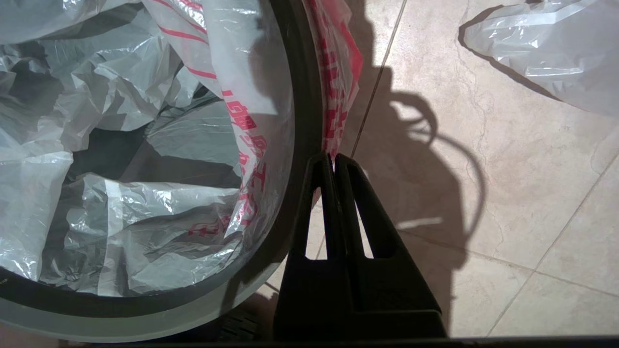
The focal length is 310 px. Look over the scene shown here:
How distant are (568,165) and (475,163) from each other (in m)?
0.11

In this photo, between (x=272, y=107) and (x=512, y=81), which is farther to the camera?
(x=512, y=81)

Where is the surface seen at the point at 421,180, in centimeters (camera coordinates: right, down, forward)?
(14.5, 0.9, 40.6)

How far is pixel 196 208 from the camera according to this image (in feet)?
0.74

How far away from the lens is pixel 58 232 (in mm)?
199

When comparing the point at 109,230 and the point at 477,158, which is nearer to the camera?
the point at 109,230

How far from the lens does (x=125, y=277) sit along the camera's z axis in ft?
0.62

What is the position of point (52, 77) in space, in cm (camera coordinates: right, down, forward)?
(-17.0, -6.3, 20.1)

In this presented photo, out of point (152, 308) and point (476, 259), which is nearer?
point (152, 308)

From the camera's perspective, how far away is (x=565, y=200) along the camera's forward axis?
389 mm

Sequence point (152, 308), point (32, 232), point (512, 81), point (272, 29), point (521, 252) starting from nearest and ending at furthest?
point (272, 29), point (152, 308), point (32, 232), point (512, 81), point (521, 252)

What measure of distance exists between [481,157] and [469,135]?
0.112 feet

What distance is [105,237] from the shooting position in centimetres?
21.4

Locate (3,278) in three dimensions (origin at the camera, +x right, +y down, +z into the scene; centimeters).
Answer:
(-16.9, 5.8, 16.8)

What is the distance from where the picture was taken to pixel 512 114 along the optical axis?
361mm

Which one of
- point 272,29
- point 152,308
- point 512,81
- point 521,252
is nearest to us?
point 272,29

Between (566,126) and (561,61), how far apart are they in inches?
5.14

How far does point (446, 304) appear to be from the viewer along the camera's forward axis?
0.48m

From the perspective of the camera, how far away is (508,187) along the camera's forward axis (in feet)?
1.29

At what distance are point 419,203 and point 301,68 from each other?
349 millimetres

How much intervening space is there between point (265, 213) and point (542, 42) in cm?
29.1

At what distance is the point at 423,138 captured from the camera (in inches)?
15.17

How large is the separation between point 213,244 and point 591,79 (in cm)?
32.3
